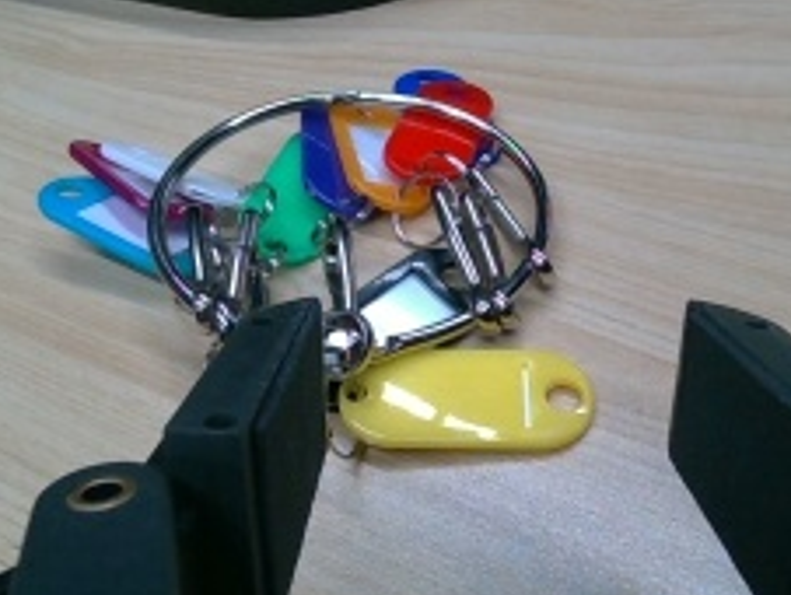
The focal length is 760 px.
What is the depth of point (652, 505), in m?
0.13
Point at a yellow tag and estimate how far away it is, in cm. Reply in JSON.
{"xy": [498, 400], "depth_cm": 14.2}
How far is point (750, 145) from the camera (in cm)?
19.2
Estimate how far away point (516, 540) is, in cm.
12.9
